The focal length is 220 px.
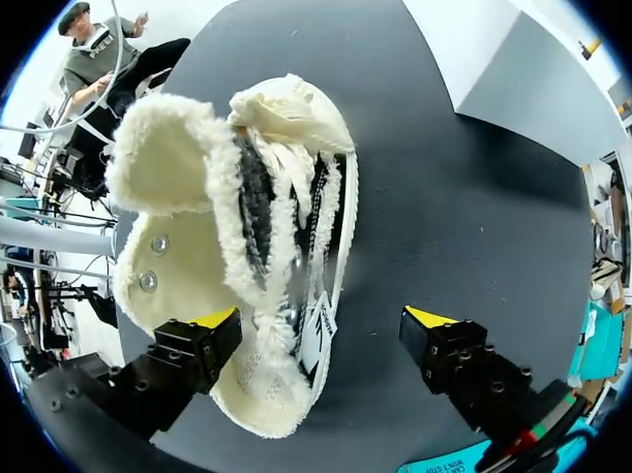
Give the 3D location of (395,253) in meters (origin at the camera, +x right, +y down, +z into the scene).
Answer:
(0.058, 0.013, 0.152)

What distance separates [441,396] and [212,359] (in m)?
0.19

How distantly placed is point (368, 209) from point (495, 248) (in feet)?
0.40

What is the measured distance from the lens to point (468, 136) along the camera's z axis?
0.505 ft

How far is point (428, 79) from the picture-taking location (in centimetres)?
16.4

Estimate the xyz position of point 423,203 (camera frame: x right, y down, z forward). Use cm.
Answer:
(8.3, -2.5, 15.4)

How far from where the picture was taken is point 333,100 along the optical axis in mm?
171

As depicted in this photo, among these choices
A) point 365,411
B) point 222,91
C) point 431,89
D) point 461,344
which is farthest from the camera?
point 222,91

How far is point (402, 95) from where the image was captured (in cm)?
16.5

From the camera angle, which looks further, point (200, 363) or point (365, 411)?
point (365, 411)

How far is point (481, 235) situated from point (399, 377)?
13.6 centimetres

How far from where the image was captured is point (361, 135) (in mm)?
165

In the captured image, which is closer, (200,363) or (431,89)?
(200,363)

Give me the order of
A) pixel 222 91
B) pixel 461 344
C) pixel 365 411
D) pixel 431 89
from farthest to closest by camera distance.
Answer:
pixel 222 91 > pixel 431 89 > pixel 365 411 > pixel 461 344

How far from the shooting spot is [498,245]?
14.1 centimetres

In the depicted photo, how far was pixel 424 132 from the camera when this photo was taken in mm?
159

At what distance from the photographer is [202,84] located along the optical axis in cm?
19.6

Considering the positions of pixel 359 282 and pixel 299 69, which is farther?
pixel 299 69

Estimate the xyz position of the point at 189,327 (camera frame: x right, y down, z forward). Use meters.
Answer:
(-0.052, 0.038, 0.073)

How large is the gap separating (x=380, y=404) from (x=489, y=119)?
295 millimetres

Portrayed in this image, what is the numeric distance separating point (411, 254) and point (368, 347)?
0.254ft

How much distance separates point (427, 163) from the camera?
0.513 ft
